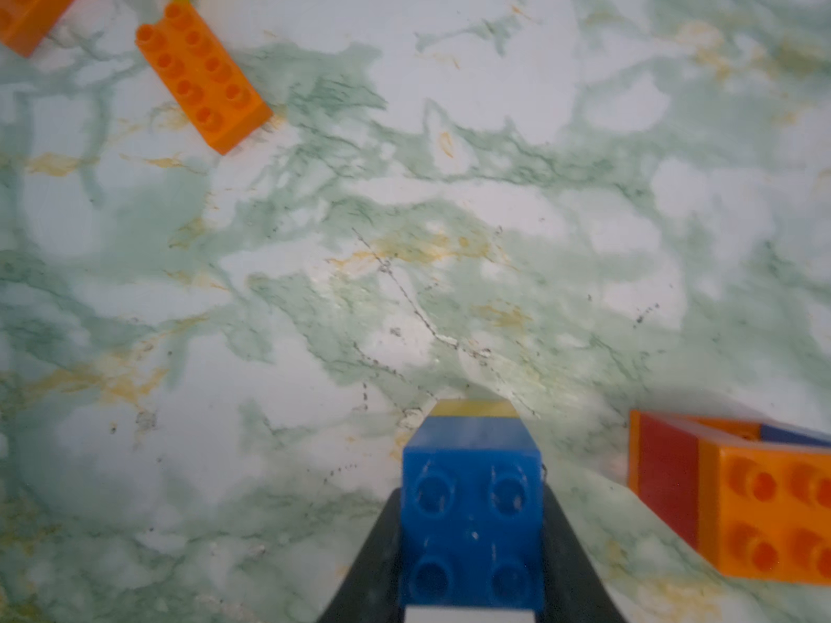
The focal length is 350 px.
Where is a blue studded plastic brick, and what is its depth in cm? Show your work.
Location: (472, 494)
Edge pixels: (401, 513), (542, 514)
Apparent span = sqrt((542 - 401)^2 + (514 - 513)^2) = 141 px
True span: about 3.1 cm
Distance = focal length * true span / apparent span = 350 * 3.1 / 141 = 7.7 cm
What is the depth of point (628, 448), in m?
0.154
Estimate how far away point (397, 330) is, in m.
0.161
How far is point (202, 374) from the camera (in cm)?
16.1
